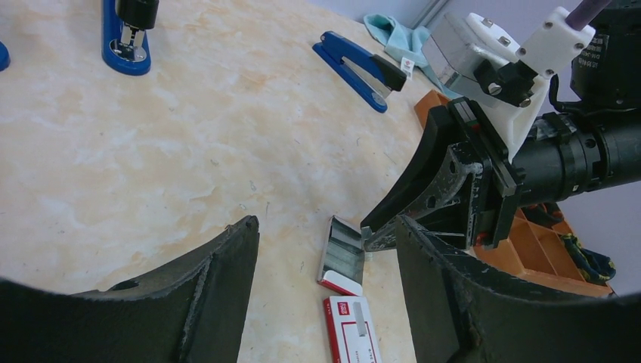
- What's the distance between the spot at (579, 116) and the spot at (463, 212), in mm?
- Approximately 92 mm.
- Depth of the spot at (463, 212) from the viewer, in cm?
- Depth: 21.9 cm.
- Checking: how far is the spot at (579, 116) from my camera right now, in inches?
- The depth is 8.0 in.
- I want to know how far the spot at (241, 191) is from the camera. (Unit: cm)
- 27.8 cm from the camera.
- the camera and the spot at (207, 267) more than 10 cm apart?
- No.
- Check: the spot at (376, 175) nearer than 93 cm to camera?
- Yes.
